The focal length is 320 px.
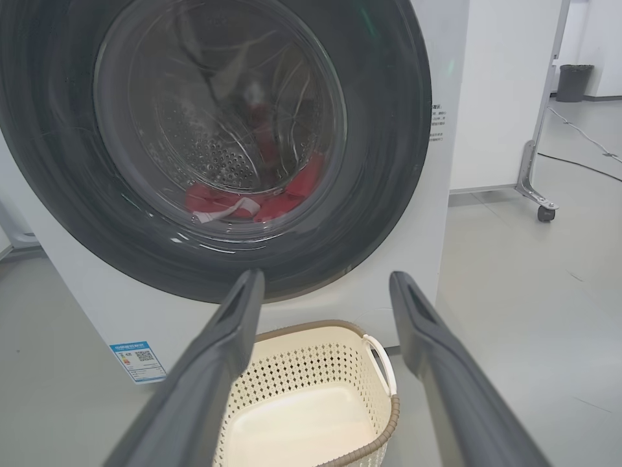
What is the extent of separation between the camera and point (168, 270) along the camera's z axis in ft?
1.36

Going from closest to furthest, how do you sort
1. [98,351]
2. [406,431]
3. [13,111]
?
[13,111] < [406,431] < [98,351]

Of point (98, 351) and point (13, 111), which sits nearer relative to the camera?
point (13, 111)

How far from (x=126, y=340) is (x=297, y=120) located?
1.546ft

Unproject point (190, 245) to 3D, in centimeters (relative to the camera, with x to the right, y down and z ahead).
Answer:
(-15.4, 1.6, 41.7)

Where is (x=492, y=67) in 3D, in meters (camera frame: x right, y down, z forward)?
(0.549, -0.504, 0.922)

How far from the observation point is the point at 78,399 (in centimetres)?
52.8

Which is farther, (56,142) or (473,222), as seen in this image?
(473,222)

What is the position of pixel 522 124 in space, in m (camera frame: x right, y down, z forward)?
(0.716, -0.370, 1.022)

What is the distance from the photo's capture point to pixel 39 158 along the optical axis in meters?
0.35

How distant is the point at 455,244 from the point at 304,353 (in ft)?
1.90

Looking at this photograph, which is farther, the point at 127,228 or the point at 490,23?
the point at 490,23

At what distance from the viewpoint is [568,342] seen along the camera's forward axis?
1.861 ft

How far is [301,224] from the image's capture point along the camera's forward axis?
1.390 ft

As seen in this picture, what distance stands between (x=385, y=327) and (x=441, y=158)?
12.68 inches

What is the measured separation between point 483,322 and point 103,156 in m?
0.70

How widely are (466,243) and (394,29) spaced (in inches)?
28.29

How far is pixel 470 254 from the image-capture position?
2.716 ft

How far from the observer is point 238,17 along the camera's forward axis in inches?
13.03

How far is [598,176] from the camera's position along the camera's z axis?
4.112 feet

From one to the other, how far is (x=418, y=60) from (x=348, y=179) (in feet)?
0.48

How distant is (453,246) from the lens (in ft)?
2.83

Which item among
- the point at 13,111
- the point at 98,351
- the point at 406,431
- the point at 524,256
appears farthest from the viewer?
the point at 524,256
